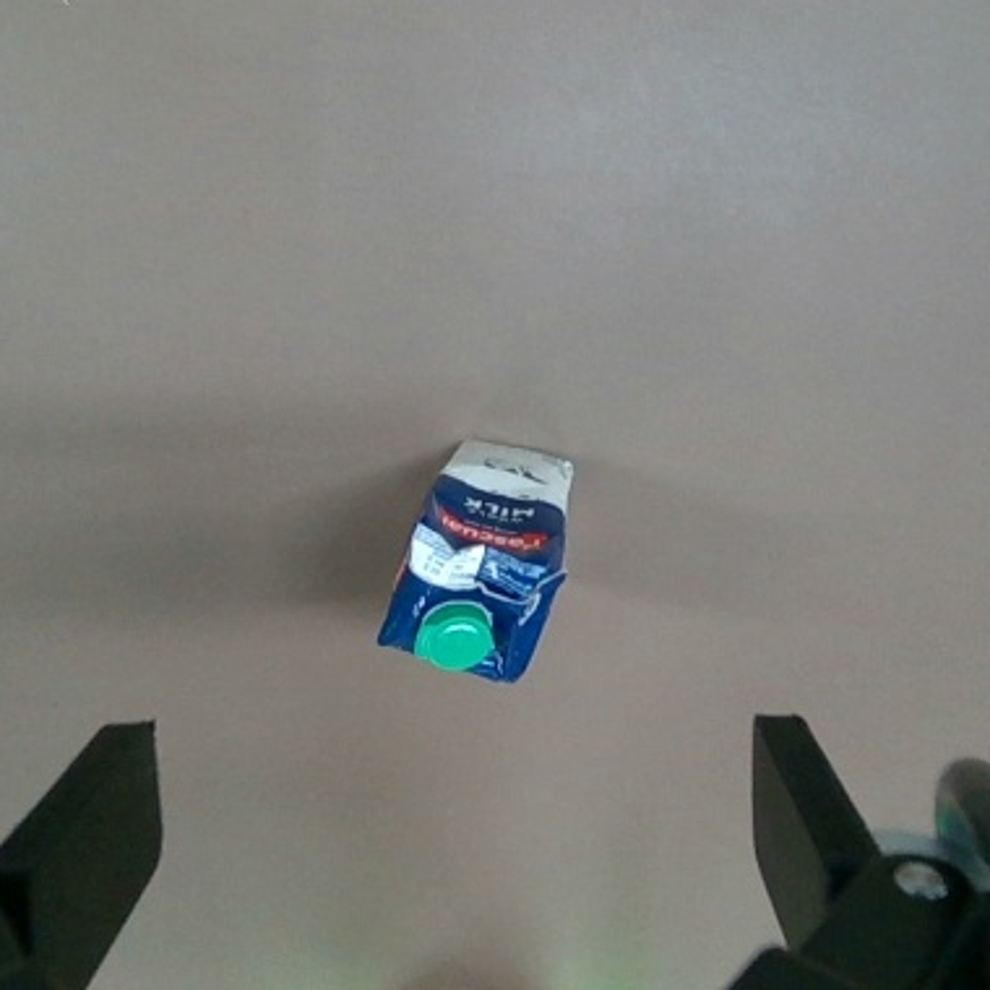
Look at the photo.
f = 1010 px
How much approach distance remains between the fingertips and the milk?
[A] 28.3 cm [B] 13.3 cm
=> A
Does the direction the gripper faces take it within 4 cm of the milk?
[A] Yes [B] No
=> B
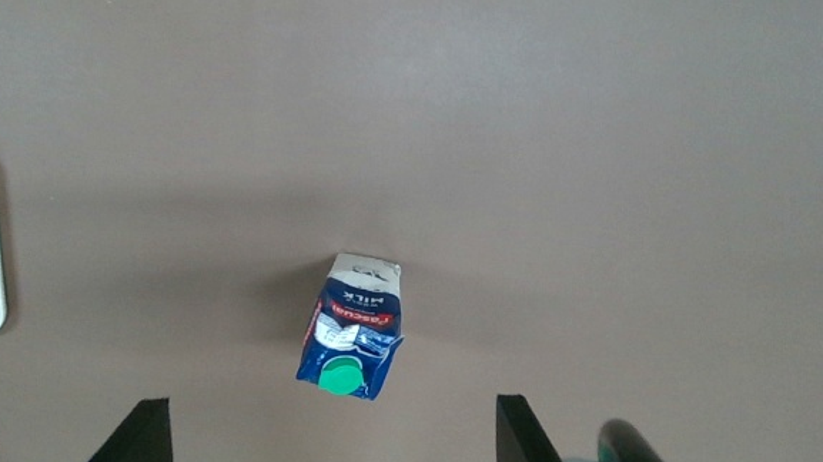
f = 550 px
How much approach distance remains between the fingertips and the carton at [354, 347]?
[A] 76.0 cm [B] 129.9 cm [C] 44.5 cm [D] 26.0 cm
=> D
